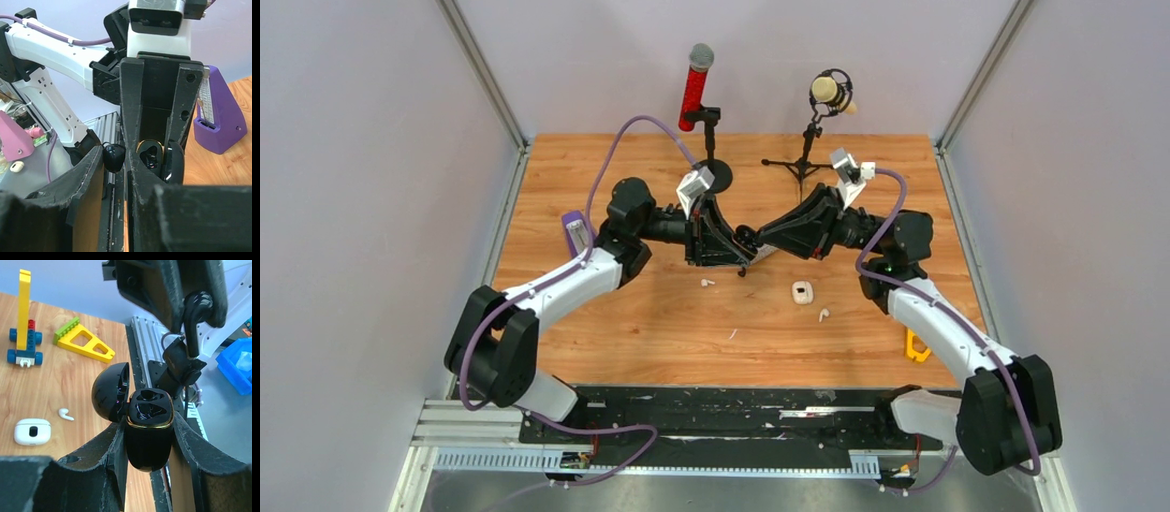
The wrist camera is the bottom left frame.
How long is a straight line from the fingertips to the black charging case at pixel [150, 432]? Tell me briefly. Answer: The gap is 48mm.
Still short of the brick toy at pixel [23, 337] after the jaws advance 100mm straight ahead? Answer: yes
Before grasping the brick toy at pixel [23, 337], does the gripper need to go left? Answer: yes
